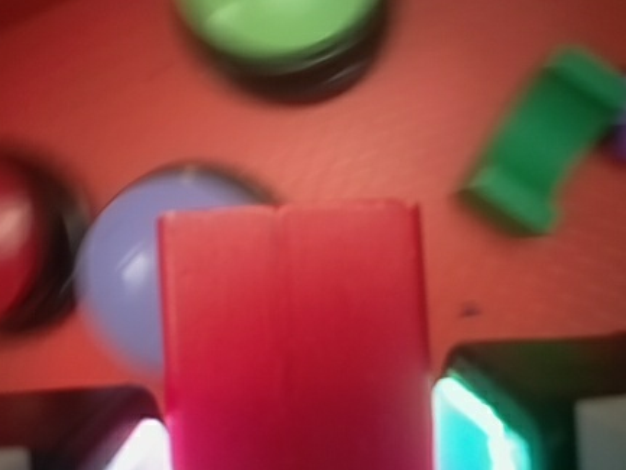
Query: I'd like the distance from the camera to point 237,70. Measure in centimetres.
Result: 18.0cm
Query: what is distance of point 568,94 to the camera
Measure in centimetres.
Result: 16.1cm
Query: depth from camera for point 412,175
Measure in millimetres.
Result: 191mm
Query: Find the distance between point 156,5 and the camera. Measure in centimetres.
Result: 20.2cm
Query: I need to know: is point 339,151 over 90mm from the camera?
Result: yes
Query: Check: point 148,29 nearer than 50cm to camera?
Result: yes
